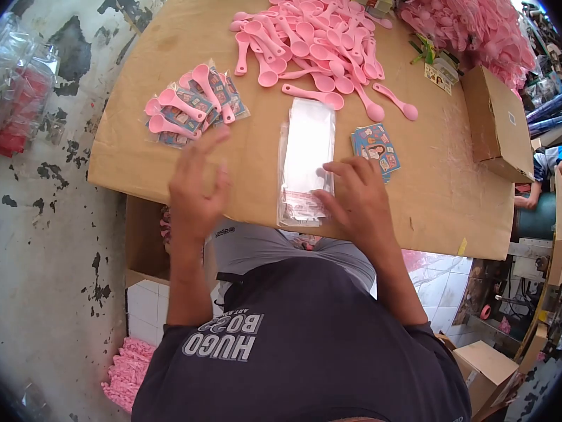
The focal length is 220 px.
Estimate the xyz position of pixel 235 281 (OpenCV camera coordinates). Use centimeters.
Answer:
(-11.3, 17.6, 51.3)

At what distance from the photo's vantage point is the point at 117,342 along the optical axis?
112.8 centimetres

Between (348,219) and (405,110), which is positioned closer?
(348,219)

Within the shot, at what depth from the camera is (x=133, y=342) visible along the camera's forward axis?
123.3 cm

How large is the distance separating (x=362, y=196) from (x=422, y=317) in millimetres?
287

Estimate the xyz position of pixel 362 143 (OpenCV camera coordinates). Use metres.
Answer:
(0.142, -0.117, 0.346)

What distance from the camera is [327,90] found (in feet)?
1.110

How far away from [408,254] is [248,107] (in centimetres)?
65.2

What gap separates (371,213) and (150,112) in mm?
418

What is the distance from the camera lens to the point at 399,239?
1.185 ft

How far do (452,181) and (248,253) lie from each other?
528mm

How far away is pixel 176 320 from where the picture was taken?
13.27 inches

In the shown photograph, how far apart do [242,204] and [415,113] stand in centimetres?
39.6

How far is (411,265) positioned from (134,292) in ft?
5.820

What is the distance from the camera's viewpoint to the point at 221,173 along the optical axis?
26.9 centimetres

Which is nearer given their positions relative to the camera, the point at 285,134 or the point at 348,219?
the point at 348,219

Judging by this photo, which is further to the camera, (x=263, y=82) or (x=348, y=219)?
(x=263, y=82)

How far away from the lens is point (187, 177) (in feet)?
0.753

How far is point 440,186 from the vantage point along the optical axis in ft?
1.175

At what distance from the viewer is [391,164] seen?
1.133 feet

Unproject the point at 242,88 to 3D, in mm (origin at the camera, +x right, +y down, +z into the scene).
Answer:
(-73, -231, 357)
